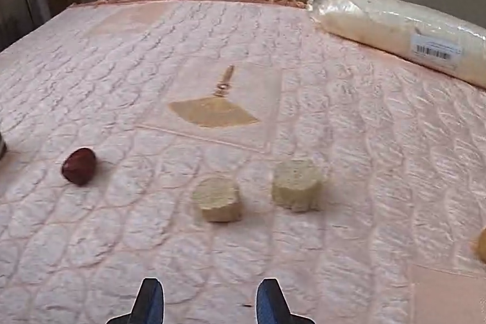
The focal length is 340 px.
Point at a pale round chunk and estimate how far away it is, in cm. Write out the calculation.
Position in the image: (215, 196)
Edges: (195, 205), (239, 195)
Apparent span = √((239 - 195)² + (205 - 195)²) = 45 px
Actual span ≈ 2.4 cm
Depth = focal length × actual span / apparent span = 340 × 2.4 / 45 = 18.1 cm
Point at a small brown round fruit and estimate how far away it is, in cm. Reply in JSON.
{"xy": [80, 166], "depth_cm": 21.5}
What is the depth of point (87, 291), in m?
0.168
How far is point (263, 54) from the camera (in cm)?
33.1
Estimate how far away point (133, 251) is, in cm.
18.3
